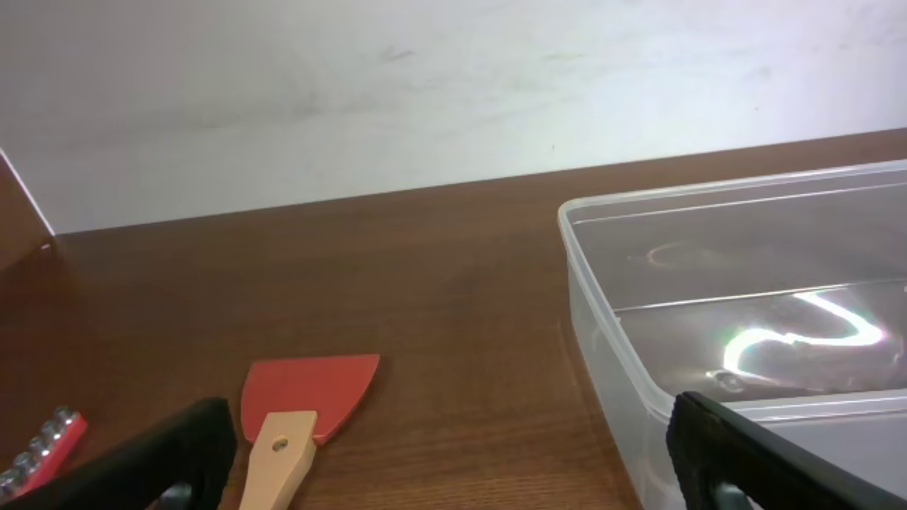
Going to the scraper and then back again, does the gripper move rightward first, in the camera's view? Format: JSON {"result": "no"}
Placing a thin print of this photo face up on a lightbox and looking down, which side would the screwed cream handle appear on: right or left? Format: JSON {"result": "left"}
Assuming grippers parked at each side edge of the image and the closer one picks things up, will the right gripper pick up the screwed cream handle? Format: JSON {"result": "no"}
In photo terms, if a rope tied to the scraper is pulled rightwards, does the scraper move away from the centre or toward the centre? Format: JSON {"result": "toward the centre"}
